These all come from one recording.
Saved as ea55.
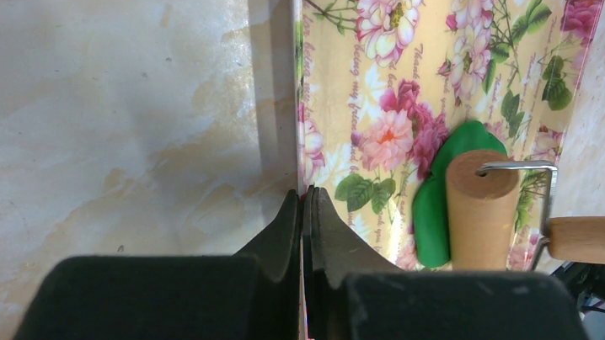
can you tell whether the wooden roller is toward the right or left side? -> right
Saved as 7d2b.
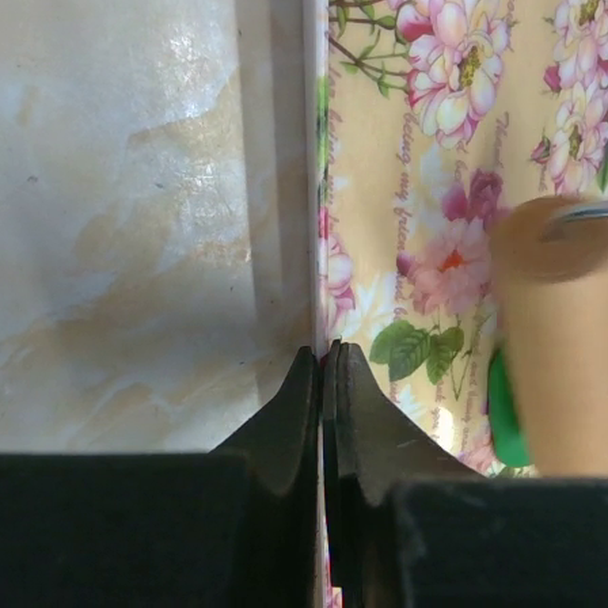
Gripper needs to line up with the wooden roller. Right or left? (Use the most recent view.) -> right
